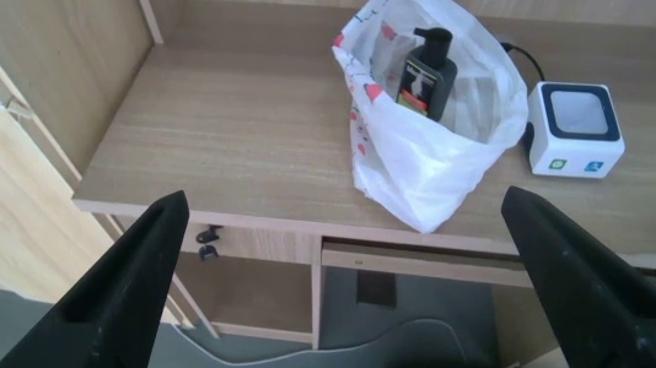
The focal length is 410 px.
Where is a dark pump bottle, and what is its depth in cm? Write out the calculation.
Position in the image: (430, 68)
Endpoints: (406, 65), (453, 78)
Apparent span = sqrt((453 - 406)^2 + (78 - 65)^2) = 49 px
Real span ≈ 6.2 cm
Depth = focal length * real span / apparent span = 410 * 6.2 / 49 = 51.9 cm
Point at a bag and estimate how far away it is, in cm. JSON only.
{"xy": [421, 158], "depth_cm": 42.8}
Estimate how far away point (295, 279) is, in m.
1.101
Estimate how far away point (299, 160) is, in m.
0.550
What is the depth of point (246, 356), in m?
1.110
